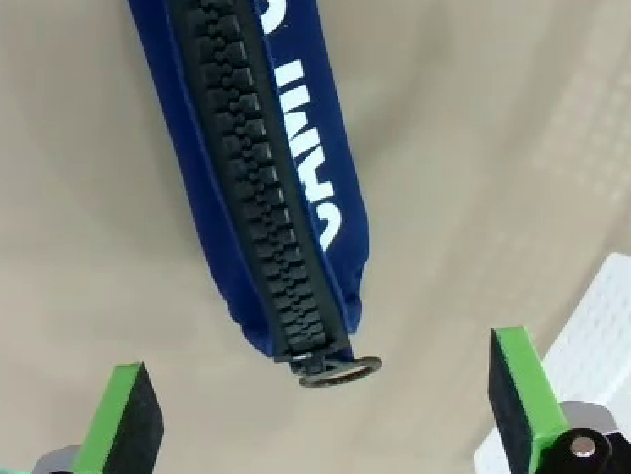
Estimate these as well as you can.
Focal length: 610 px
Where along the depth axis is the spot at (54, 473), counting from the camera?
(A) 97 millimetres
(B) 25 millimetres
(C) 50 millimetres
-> (A)
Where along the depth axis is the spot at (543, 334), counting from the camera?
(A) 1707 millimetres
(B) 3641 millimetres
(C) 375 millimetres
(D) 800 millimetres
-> (C)
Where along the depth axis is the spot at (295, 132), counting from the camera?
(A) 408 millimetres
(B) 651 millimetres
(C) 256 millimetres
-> (C)
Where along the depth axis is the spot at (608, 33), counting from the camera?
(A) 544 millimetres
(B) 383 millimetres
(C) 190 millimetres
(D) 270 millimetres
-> (D)
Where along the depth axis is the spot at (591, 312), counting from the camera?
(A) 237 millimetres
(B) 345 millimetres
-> (B)
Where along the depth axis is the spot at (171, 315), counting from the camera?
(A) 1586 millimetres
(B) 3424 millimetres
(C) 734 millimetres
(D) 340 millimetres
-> (D)
